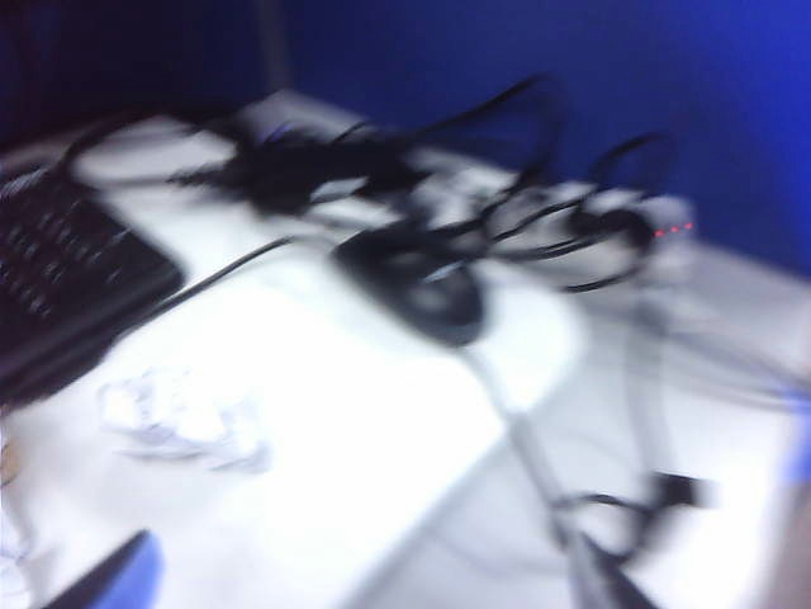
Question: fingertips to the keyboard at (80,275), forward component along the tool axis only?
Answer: Approx. 0.225 m.

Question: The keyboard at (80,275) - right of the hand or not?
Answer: Nope.

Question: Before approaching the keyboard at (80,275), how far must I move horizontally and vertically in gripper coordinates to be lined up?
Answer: Left 0.181 m, then down 0.063 m.

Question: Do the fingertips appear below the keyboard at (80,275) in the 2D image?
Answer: Yep.

